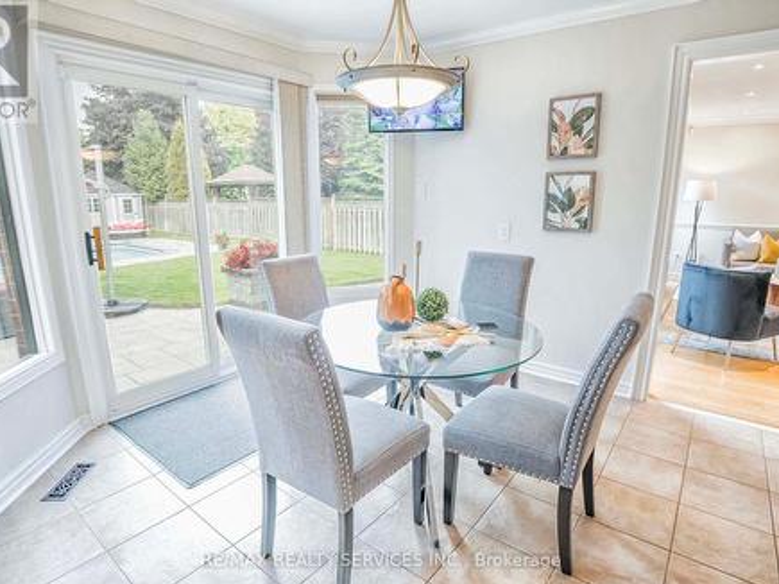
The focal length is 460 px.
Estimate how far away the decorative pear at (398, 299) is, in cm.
218.2
